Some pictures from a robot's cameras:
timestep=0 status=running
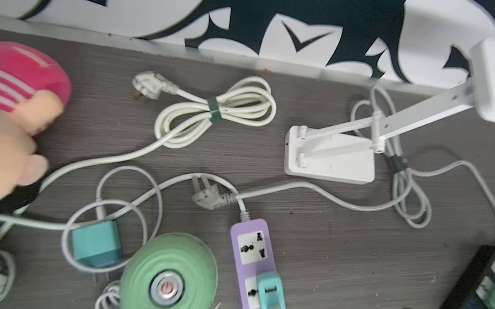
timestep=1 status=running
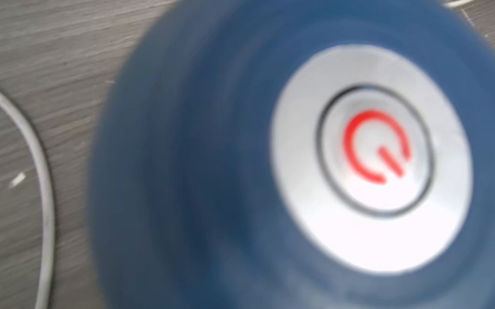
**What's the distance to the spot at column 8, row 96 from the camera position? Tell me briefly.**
Its depth is about 14.3 centimeters.

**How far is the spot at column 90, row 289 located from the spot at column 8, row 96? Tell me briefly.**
~9.7 centimeters

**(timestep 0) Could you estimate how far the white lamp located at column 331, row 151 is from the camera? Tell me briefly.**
35.6 centimeters, roughly.

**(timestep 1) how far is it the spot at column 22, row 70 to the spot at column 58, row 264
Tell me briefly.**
About 9.3 centimeters.

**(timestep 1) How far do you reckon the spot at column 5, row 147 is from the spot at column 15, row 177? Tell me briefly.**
About 1.5 centimeters, straight-line.

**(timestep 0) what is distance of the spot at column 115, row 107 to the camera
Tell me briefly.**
Depth: 39.1 centimeters.

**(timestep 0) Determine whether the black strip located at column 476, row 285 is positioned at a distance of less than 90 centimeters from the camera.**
yes

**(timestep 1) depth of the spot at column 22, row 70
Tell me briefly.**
I'd say 14.8 centimeters.

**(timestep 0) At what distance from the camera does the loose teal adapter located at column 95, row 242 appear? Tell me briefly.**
30.9 centimeters from the camera.

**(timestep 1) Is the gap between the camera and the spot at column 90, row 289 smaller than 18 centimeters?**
yes

